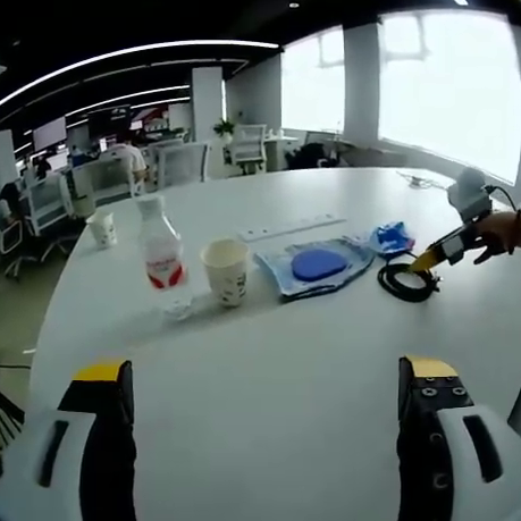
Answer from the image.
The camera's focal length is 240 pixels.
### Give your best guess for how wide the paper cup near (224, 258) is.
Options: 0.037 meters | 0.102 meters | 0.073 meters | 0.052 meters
0.052 meters

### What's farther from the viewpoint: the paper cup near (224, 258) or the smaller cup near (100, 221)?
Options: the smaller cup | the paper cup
the smaller cup

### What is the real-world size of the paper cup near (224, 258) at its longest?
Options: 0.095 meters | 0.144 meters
0.095 meters

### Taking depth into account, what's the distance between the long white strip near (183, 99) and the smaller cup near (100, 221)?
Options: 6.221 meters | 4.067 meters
6.221 meters

